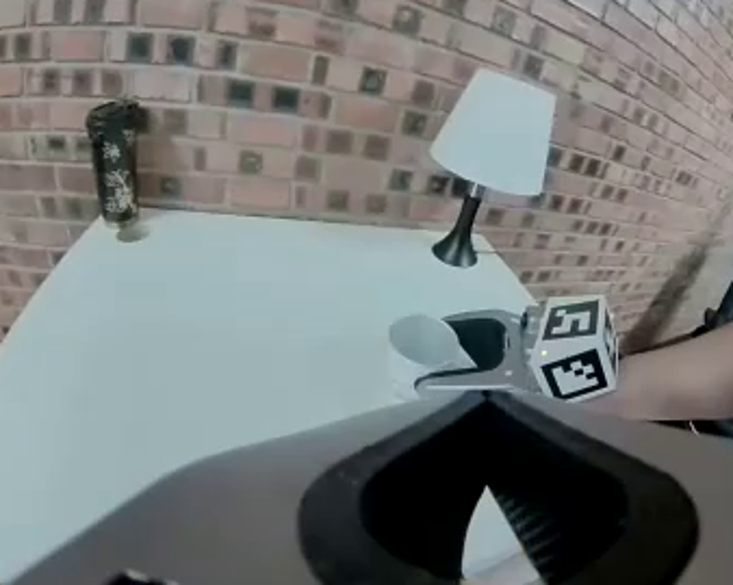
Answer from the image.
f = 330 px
### Of the two, the cup at pixel (428, 341) and pixel (679, 183), which one is farther back?
pixel (679, 183)

### Measure how far pixel (423, 276) and pixel (634, 217) are from each other. Measure in cm. Digits only.
83.3

### Tell me how far into the scene pixel (636, 243) sits, measured from the camera. Measure in cm. Digits only.
90.6

### How far from the camera would you say pixel (423, 276) is, in cm? Digits only.
60.5

### From where this photo was taken, how far away is pixel (532, 521), in cm? Digits only.
8.3

### Of pixel (549, 50) and pixel (621, 209), which sits deeper in the scene?
pixel (621, 209)

### Does pixel (634, 217) lie beyond 50 cm of the camera?
Yes.

### What distance is there between pixel (621, 209) and the cup at pixel (428, 341), in cm? Digits only.
88.3

